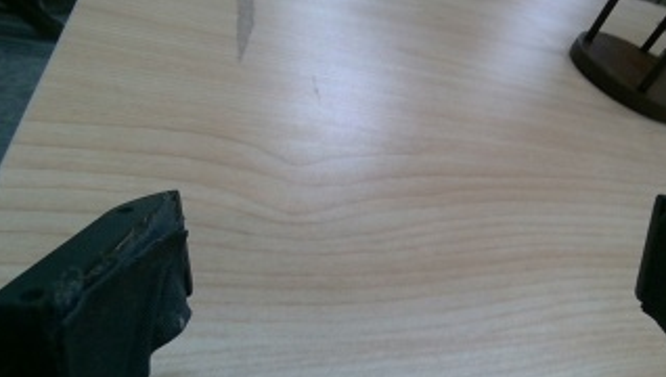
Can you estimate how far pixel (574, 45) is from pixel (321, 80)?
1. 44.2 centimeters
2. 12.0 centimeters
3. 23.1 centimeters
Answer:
3
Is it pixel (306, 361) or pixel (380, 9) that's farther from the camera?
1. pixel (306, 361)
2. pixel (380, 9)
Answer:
2
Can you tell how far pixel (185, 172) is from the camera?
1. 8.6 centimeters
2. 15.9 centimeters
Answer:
2
